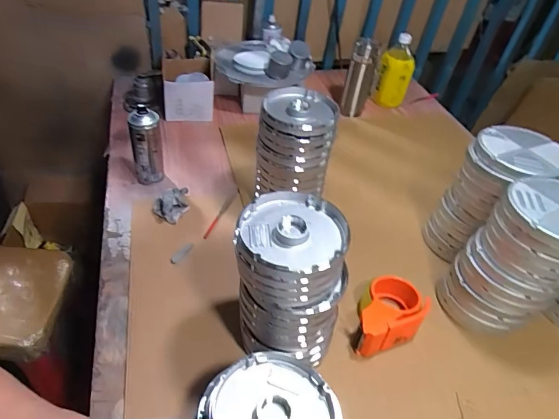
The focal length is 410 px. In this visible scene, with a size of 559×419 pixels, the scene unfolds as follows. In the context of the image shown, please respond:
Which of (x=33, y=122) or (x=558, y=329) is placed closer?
(x=558, y=329)

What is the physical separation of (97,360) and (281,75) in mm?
794

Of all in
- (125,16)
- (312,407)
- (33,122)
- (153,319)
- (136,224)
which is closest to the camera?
(312,407)

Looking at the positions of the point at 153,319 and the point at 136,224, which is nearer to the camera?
the point at 153,319

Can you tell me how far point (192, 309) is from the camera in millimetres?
664

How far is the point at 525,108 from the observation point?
1.550m

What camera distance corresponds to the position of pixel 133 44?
1118mm

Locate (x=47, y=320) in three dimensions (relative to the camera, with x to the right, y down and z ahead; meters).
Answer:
(-0.500, 0.240, 0.832)

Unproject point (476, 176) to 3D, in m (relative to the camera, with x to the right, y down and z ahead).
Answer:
(0.322, -0.053, 0.711)

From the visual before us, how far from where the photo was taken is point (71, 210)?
1260 mm

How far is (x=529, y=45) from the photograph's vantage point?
5.042 feet

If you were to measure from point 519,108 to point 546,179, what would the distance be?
3.453 feet

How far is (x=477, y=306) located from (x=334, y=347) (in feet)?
0.766

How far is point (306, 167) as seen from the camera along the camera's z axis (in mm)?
714

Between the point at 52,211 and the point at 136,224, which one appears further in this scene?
the point at 52,211

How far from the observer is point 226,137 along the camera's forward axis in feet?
3.297

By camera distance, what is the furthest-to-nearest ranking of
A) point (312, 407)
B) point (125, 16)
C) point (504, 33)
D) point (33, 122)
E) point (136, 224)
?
point (504, 33), point (33, 122), point (125, 16), point (136, 224), point (312, 407)

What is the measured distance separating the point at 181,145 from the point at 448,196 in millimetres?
608

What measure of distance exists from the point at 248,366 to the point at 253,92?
0.773 m

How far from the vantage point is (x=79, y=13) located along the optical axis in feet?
3.667

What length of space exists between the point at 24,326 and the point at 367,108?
1.024 metres

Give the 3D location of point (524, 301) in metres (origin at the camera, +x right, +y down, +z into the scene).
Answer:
(0.352, 0.134, 0.633)

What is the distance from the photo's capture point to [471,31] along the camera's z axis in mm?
1502
